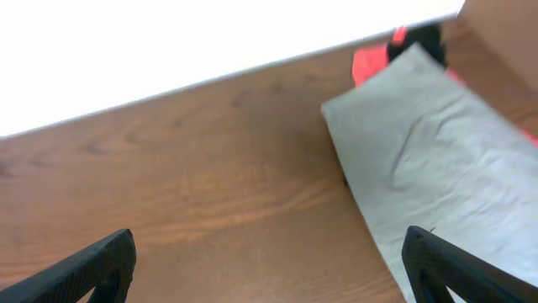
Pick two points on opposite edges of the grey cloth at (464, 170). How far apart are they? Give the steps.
Actual span ≈ 26.1 cm
Opposite edges: (365, 218), (527, 140)
Span in the image = √((527 - 365)² + (218 - 140)²) = 180 px
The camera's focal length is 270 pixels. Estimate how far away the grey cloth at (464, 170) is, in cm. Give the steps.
Distance from the camera = focal length · actual span / span in the image = 270 · 26.1 / 180 = 39.1 cm
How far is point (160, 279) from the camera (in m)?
0.428
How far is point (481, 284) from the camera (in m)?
0.060
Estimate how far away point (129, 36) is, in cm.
48.1
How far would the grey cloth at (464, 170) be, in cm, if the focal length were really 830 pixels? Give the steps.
Distance from the camera = focal length · actual span / span in the image = 830 · 26.1 / 180 = 120.3 cm
